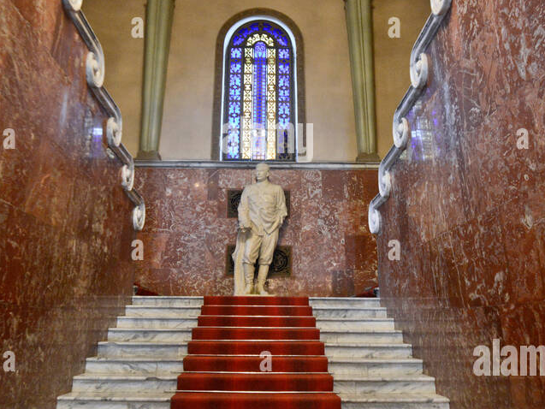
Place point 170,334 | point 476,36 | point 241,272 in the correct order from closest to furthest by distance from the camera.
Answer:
point 476,36
point 170,334
point 241,272

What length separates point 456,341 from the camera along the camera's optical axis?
4.11 meters

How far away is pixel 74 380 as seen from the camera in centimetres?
460

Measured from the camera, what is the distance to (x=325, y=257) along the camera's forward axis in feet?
31.4

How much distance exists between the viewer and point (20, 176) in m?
3.62

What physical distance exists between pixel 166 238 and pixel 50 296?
5520 millimetres

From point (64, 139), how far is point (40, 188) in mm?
602

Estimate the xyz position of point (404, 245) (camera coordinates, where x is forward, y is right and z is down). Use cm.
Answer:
(553, 131, 40)

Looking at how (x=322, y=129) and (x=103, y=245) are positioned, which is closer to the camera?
(x=103, y=245)

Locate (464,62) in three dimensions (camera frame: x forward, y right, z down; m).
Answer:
(3.92, 1.37, -1.02)

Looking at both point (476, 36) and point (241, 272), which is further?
point (241, 272)

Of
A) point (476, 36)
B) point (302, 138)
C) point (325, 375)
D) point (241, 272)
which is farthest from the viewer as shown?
point (302, 138)

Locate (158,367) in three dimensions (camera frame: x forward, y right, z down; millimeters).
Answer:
(4930, -1003, 1426)

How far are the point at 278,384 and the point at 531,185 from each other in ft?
8.76

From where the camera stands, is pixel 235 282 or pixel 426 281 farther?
pixel 235 282

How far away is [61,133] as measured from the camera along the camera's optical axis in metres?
4.29

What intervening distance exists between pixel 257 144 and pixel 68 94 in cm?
802

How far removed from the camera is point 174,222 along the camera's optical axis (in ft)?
32.0

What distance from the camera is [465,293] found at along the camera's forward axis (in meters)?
3.90

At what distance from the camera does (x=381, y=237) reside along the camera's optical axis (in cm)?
679

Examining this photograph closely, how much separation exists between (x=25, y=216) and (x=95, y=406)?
1.65m

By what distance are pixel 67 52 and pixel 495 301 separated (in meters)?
3.70

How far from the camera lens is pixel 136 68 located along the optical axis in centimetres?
1242
